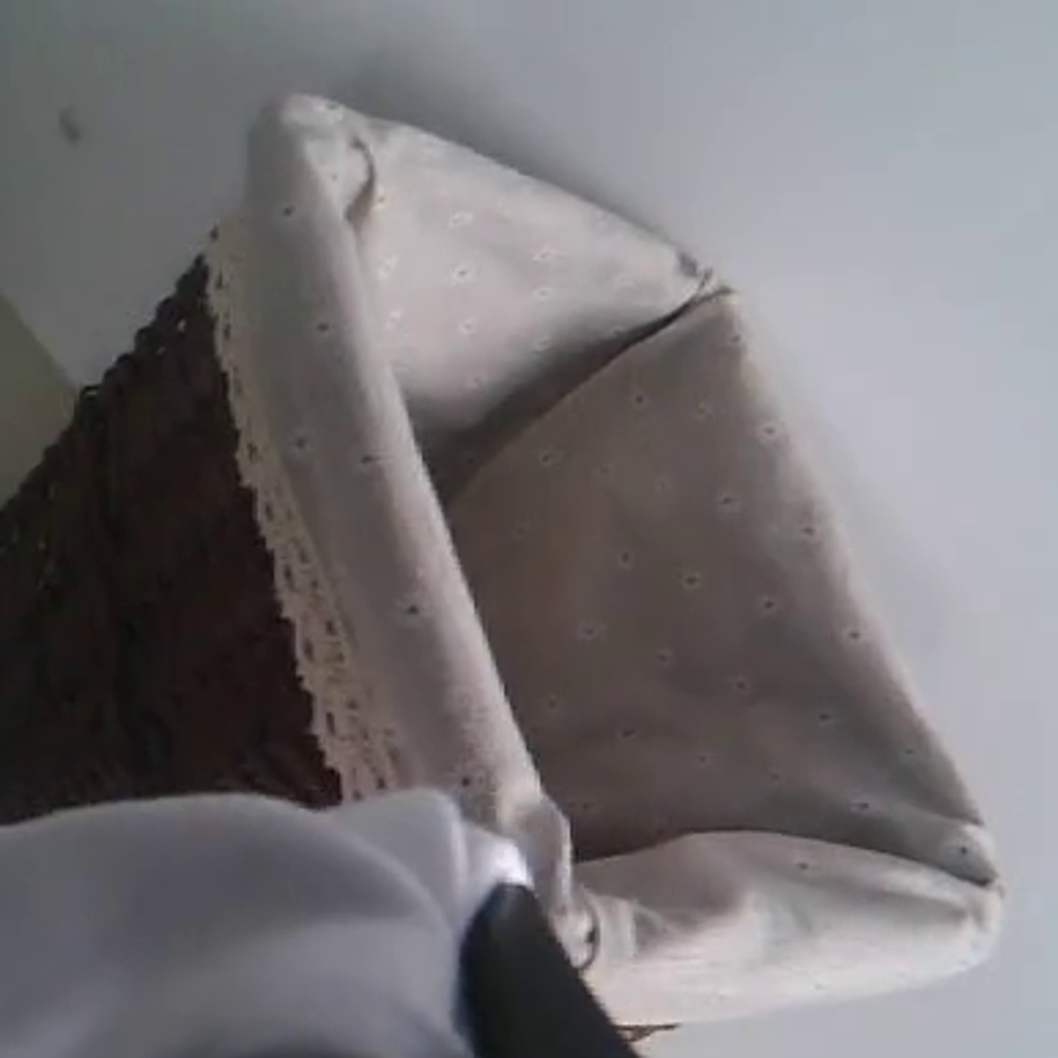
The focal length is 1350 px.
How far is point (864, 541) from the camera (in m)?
0.602
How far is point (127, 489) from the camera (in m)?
0.479
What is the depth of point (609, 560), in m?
0.569
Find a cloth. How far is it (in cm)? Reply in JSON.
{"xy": [574, 609], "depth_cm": 57.3}
